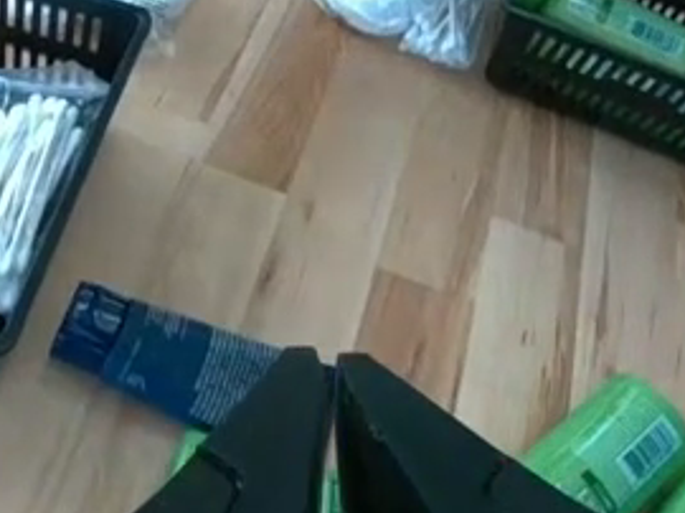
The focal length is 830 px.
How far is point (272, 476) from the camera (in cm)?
7.0
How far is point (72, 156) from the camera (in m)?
0.301
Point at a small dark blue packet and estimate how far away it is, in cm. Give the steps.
Position in the image: (158, 354)
Endpoints: (147, 402), (177, 316)
Size in pixels = √((177 − 147)² + (402 − 316)²) = 91 px
True size ≈ 3.1 cm
Distance from the camera = focal length × true size ÷ size in pixels = 830 × 3.1 ÷ 91 = 28.3 cm
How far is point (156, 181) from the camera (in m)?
0.345
